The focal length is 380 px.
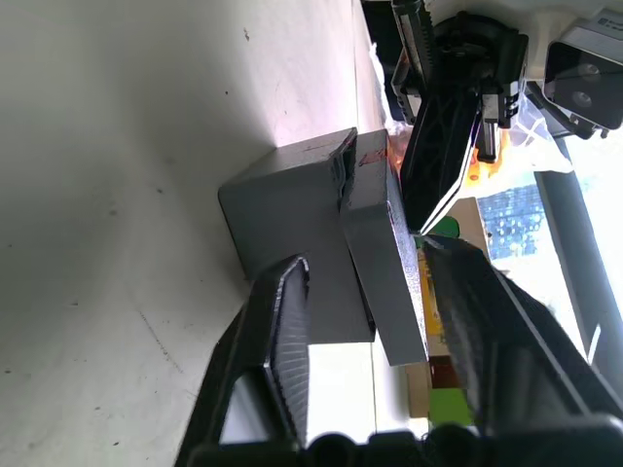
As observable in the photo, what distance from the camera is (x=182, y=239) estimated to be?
0.112m

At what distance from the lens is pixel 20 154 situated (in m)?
0.071

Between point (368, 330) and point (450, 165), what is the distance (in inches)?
3.07

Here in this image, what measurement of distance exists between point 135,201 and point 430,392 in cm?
41.6

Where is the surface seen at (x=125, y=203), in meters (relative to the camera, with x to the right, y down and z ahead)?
(-0.046, -0.007, 0.093)

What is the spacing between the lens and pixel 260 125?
17.5cm

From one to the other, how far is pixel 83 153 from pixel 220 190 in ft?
0.172

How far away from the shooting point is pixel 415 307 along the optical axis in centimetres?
12.7

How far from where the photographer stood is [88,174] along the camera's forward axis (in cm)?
8.4

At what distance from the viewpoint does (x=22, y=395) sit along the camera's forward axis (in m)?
0.066

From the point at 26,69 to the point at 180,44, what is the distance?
5.9 centimetres

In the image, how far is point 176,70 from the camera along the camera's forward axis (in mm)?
120

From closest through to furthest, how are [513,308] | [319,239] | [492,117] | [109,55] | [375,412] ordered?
[513,308] < [109,55] < [319,239] < [492,117] < [375,412]

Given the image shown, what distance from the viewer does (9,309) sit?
0.217 ft

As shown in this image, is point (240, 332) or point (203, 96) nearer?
point (240, 332)

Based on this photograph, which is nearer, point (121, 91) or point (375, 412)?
point (121, 91)

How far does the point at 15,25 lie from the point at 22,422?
0.074 meters

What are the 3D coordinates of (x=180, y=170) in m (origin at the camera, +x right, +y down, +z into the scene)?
(-0.040, -0.018, 0.115)

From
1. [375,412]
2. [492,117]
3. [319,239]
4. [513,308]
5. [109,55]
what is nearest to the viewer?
[513,308]

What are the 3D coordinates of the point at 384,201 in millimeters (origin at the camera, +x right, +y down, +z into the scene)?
(21, -9, 111)

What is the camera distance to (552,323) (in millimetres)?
65
